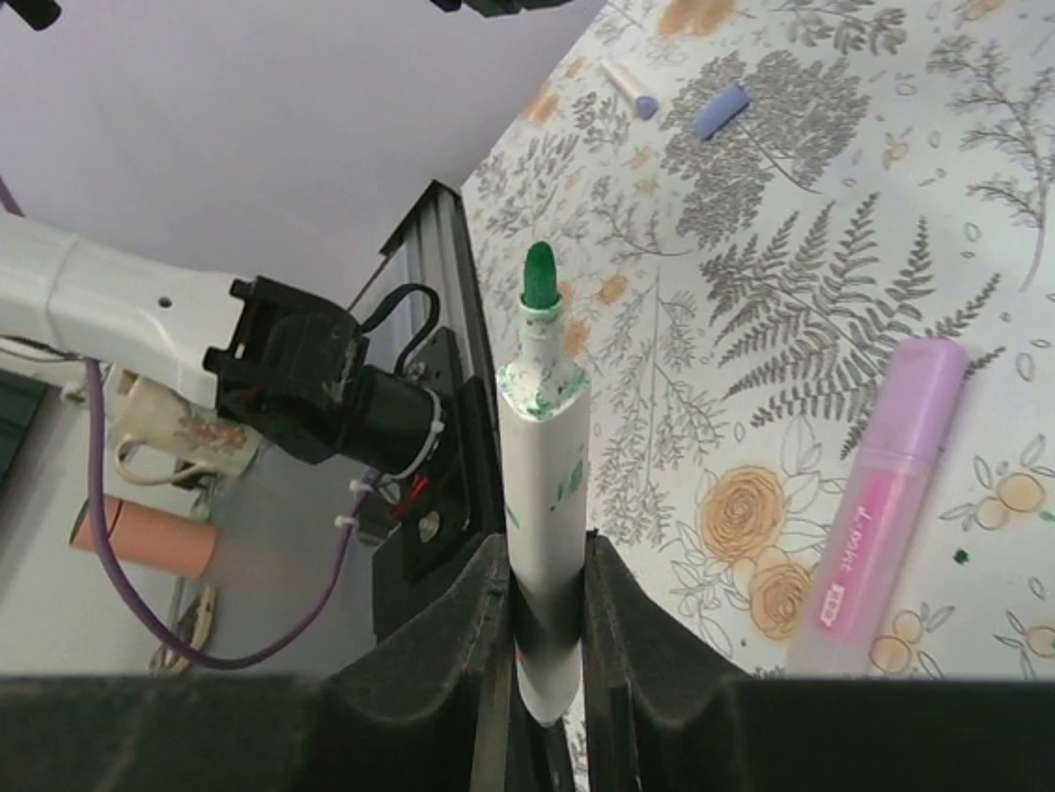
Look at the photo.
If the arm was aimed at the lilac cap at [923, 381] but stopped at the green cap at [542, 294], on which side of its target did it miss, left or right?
left

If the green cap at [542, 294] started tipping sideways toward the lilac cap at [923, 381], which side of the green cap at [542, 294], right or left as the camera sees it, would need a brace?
right

